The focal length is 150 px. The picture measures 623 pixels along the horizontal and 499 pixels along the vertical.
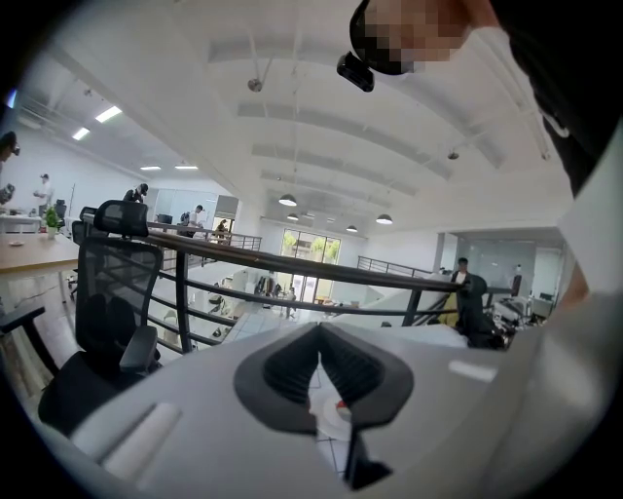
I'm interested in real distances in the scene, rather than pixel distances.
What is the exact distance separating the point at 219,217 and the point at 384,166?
563.6 centimetres

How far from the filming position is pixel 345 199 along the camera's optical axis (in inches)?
228.13

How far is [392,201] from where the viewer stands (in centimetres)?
521.5

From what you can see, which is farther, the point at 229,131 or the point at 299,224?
the point at 299,224

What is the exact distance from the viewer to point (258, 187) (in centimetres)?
516.5

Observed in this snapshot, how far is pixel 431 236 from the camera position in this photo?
12.514 ft

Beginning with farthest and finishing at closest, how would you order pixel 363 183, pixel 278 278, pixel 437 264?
1. pixel 278 278
2. pixel 363 183
3. pixel 437 264

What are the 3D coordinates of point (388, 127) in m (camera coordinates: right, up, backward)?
(1.524, 2.494, -2.285)

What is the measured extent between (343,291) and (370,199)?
435.1 cm

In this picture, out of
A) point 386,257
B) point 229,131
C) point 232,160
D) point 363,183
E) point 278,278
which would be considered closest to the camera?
point 229,131

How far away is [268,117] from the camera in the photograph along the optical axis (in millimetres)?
2390

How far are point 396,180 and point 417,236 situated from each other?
6.444ft

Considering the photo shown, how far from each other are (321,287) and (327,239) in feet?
7.935

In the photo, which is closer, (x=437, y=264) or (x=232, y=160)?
(x=232, y=160)

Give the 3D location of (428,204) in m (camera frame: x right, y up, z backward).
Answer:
(3.708, 1.456, -3.929)

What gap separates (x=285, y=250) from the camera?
652.8 centimetres

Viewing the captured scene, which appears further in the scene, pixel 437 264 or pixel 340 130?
pixel 437 264

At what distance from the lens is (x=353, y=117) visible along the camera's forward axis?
2287mm

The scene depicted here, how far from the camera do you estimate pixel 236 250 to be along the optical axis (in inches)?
25.61

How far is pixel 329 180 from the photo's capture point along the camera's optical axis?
4.867 meters

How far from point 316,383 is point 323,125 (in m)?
3.668

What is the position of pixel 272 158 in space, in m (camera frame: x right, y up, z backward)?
(-1.275, 2.748, -3.929)

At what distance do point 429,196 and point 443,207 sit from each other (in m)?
0.679
